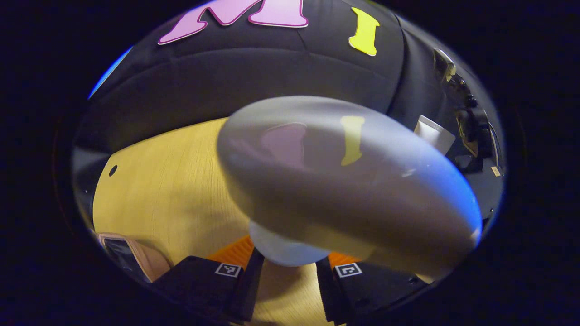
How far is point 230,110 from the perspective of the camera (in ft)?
1.15

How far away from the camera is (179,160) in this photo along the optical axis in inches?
9.65

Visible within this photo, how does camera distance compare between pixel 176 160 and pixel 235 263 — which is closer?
pixel 235 263

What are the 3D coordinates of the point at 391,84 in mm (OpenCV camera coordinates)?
(467, -440, 465)

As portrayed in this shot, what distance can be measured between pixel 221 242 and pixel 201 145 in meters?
0.24

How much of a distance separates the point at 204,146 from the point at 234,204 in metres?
0.18

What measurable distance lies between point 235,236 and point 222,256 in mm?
91

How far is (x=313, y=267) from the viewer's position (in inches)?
5.58

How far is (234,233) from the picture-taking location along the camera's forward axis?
0.17 meters

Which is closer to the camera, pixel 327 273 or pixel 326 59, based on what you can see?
pixel 327 273

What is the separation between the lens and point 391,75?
0.42 metres

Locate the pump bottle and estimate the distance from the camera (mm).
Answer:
(281,246), 93 mm

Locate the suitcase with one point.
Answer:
(129,256)

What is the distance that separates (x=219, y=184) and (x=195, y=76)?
0.29 m

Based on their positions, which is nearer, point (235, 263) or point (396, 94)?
point (235, 263)

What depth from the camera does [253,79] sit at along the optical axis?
0.972 ft

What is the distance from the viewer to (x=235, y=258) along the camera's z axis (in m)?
0.09

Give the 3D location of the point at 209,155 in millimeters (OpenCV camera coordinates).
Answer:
(-172, -26, 265)

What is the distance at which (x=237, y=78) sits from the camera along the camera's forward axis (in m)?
0.28
